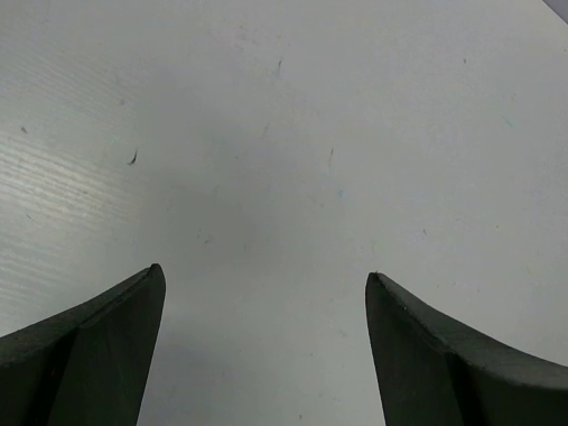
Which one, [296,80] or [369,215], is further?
[369,215]

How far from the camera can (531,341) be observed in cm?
49.2

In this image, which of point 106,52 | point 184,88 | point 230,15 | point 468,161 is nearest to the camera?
point 106,52

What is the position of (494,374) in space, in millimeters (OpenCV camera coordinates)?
(31, 24, 64)

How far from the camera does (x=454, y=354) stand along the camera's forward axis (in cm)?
7.8

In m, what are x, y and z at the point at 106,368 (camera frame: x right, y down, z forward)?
(-0.041, 0.036, 0.101)

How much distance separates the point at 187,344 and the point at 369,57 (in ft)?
0.981

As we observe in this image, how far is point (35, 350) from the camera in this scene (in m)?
0.078

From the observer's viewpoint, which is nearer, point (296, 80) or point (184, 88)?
point (184, 88)

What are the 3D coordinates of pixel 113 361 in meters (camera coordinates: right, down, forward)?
(-0.041, 0.036, 0.104)

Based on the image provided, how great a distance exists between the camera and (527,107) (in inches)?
20.28

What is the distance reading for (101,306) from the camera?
0.346ft

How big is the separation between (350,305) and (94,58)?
27.7 cm

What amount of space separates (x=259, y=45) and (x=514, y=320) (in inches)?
15.52

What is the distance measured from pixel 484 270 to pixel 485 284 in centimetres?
1.4

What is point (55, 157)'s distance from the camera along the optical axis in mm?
286

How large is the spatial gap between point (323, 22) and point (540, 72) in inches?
12.15

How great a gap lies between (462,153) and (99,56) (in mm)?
353

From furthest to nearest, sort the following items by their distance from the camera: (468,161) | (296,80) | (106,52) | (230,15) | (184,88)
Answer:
(468,161) → (296,80) → (230,15) → (184,88) → (106,52)

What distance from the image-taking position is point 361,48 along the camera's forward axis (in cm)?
40.9

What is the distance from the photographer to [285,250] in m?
0.358

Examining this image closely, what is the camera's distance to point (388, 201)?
0.410 meters

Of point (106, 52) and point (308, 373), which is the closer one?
point (106, 52)
